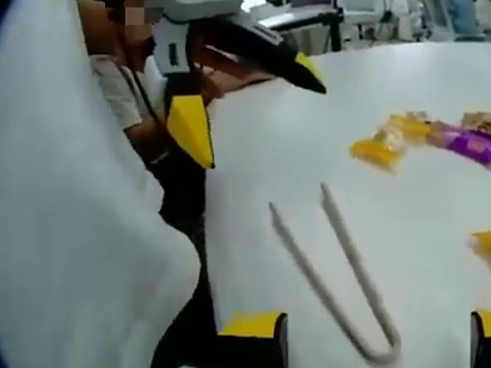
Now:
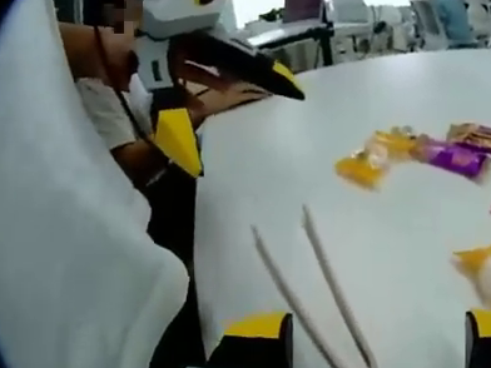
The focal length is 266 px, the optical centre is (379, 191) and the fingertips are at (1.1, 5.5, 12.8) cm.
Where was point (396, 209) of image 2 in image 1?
[413, 191]
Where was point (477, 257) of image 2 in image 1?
out of view
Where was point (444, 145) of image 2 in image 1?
[459, 131]
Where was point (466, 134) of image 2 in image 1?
[480, 122]
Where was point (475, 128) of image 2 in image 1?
[489, 117]
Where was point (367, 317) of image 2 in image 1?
[389, 295]
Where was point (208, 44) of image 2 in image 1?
[229, 30]
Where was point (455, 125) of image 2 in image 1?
[469, 113]
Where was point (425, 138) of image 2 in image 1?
[440, 124]
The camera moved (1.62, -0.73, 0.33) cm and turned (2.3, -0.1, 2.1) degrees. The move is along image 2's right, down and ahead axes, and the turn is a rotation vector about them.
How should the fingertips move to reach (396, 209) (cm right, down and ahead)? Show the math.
Match in image 1: (413, 191)
Lens distortion: small
Without the rotation = (413, 191) rotated by (-2.3, 0.1, -2.1) degrees = (414, 200)
Shift in x = 414 − 396 = 18 px
Pixels from centre = 414 − 379 = 35 px
Depth = (focal length × move right − pixels from centre × move ahead) ÷ shift = (266 × 1.62 − 35 × 0.33) ÷ 18 = (430.92 − 11.55) ÷ 18 = 419.37 ÷ 18 = 23.3 cm
Right of the camera = (x − centre x) × depth ÷ focal length = (396 − 379) × 23.3 ÷ 266 = 1.5 cm
Down from the camera = (y − centre y) × depth ÷ focal length = (209 − 191) × 23.3 ÷ 266 = 1.6 cm
From the fingertips = (right, down, depth) − fingertips = (1.5, 1.6, 23.3) − (1.1, 5.5, 12.8) = (0.4, -3.9, 10.5) cm
Between the fingers? no
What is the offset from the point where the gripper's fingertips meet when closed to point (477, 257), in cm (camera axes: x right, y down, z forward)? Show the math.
Match in image 1: out of view, so can't triangulate
Depth by eye ≈ 16.6 cm
Right of the camera ≈ 6.6 cm
Down from the camera ≈ 4.4 cm
From the fingertips = (right, down, depth) − fingertips = (6.6, 4.4, 16.6) − (1.1, 5.5, 12.8) = (5.5, -1.1, 3.8) cm
Between the fingers? no
